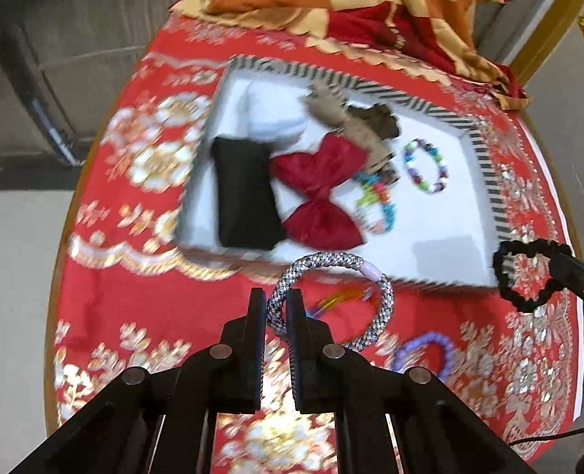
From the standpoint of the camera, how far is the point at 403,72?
0.376m

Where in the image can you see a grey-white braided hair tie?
[384, 298]

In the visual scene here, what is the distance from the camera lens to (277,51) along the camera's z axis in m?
0.333

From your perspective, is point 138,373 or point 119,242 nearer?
point 138,373

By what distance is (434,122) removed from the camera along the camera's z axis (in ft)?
1.044

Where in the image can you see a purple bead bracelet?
(425, 351)

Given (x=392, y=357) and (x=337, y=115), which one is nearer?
(x=392, y=357)

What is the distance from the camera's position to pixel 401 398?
0.064m

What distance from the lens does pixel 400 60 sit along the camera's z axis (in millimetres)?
383

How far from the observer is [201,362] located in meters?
0.072

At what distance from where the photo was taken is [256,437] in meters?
0.174

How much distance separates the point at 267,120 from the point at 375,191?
118 mm

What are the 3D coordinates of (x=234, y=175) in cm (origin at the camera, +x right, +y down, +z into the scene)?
(-4.2, -4.5, 20.1)

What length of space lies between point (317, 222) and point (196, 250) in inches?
3.76

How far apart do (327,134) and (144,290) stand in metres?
0.206

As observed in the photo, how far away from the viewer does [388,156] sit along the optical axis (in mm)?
244

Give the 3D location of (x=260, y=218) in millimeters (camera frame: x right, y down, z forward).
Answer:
(-22, -13, 204)

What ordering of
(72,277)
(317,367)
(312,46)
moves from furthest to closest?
(312,46) > (72,277) > (317,367)

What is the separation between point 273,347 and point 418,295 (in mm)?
141
